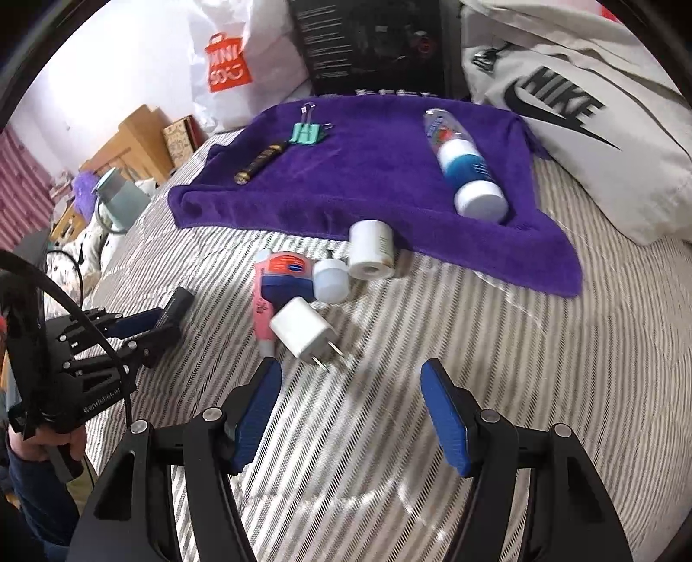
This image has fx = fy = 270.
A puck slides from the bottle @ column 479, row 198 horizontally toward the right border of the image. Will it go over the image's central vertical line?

no

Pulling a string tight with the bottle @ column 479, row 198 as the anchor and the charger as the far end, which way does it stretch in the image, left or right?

left

